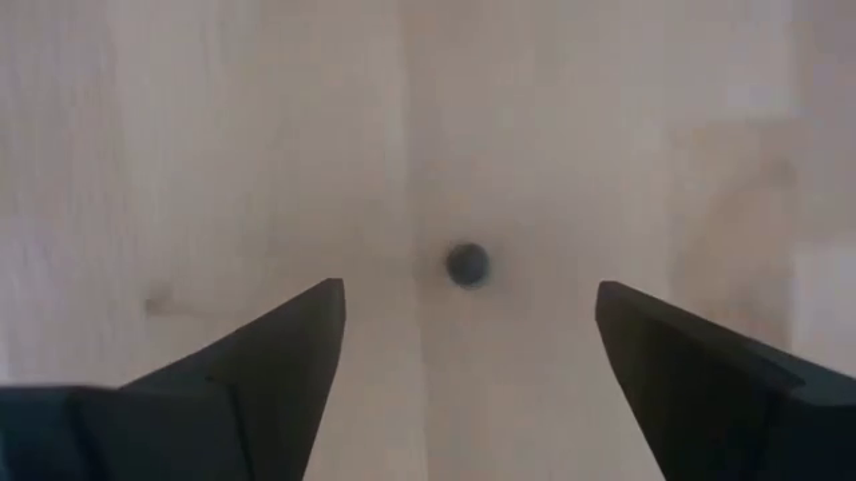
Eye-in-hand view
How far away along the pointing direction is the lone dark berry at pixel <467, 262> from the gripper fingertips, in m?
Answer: 0.045m
